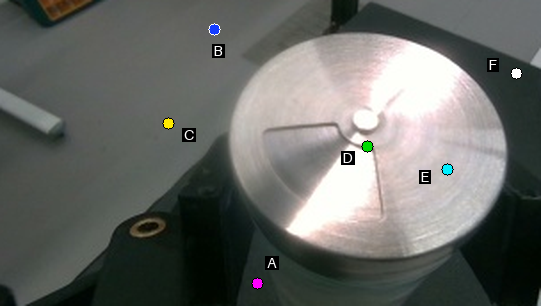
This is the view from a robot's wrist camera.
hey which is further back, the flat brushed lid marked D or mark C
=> mark C
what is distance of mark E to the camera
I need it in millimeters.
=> 70
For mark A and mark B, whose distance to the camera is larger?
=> mark B
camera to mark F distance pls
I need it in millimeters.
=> 275
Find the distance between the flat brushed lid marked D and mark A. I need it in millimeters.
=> 160
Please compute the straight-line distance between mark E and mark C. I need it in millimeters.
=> 1440
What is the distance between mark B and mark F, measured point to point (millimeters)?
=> 1602
